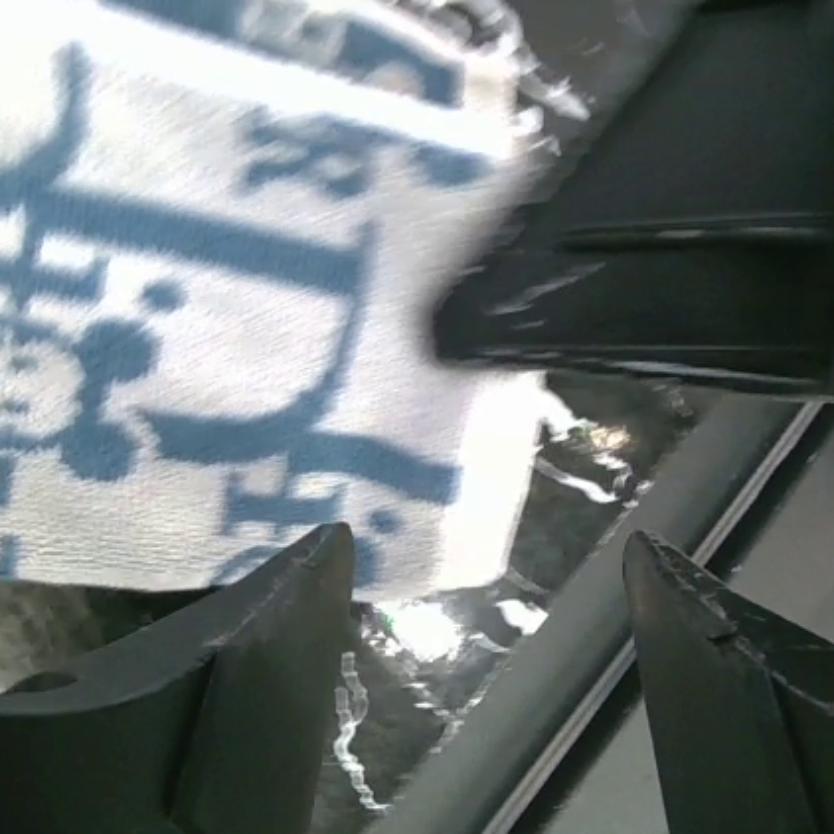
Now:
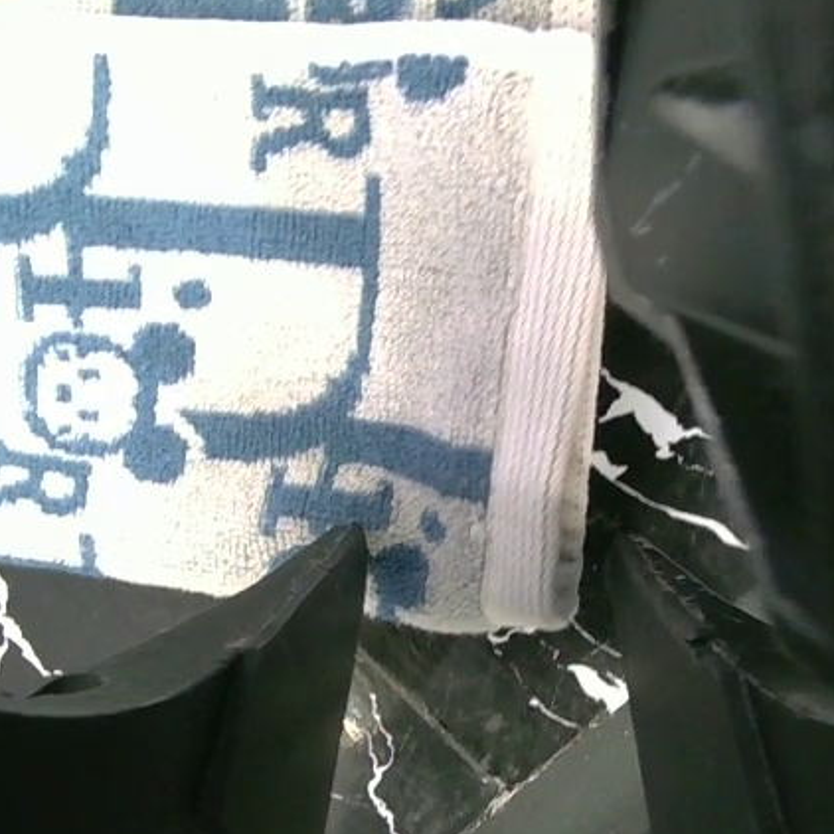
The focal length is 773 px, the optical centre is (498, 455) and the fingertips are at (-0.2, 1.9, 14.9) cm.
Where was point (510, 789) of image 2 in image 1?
[460, 715]
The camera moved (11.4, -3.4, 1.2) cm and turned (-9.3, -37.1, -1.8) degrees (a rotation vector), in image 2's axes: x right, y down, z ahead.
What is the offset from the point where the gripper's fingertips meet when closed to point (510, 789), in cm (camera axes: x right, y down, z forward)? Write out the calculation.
Same point in image 1: (460, 715)
Lens distortion: small
Corrected for the turn = (460, 715) rotated by (9.3, 37.1, 1.8) degrees = (1006, 622)
Disparity in x = 1006 − 510 = 496 px
Pixels from centre = 1006 − 498 = 508 px
Depth = (focal length × move right − pixels from centre × move ahead) ÷ disparity = (773 × 11.4 − 508 × 1.2) ÷ 496 = (8812.2 − 609.6) ÷ 496 = 8202.6 ÷ 496 = 16.5 cm
Right of the camera = (x − centre x) × depth ÷ focal length = (510 − 498) × 16.5 ÷ 773 = 0.3 cm
Down from the camera = (y − centre y) × depth ÷ focal length = (789 − 455) × 16.5 ÷ 773 = 7.1 cm
Offset = (right, down, depth) − fingertips = (0.3, 7.1, 16.5) − (-0.2, 1.9, 14.9) = (0.5, 5.2, 1.6) cm
Between the fingers? no
